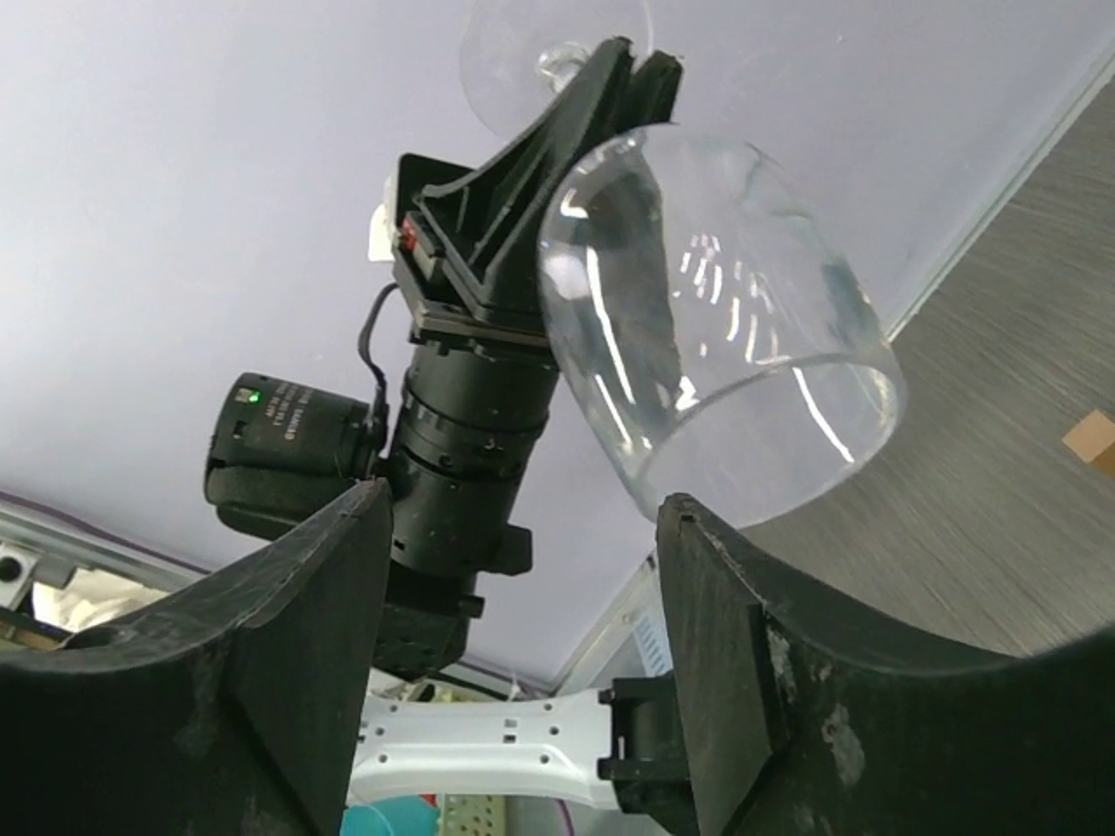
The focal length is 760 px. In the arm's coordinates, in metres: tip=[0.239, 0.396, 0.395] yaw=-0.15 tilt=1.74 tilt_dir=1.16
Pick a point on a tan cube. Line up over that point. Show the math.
Tan cube: at (1108, 448)
Going straight down, the gripper lands: right of the picture
Gap right in the picture ≈ 0.058 m (measured parallel to the ground, though from here the point appears left of the landing spot)
Gap up in the picture ≈ 0.221 m
Picture right, in the arm's axes = (cos(yaw), sin(yaw)) = (cos(-0.15), sin(-0.15)) = (0.989, -0.149)
Picture up, in the arm's axes = (-sin(yaw), cos(yaw)) = (0.149, 0.989)
Move = gap right × picture right + gap up × picture up = 0.058 × (0.989, -0.149) + 0.221 × (0.149, 0.989) = (0.090, 0.210) m
Goal = tip + move = (0.239, 0.396) + (0.090, 0.210) = (0.329, 0.606) m
Distance to move = √(0.090² + 0.210²) = 0.228 m
Lined up already (within 0.02 m)? 0.228 ≥ 0.02, so no
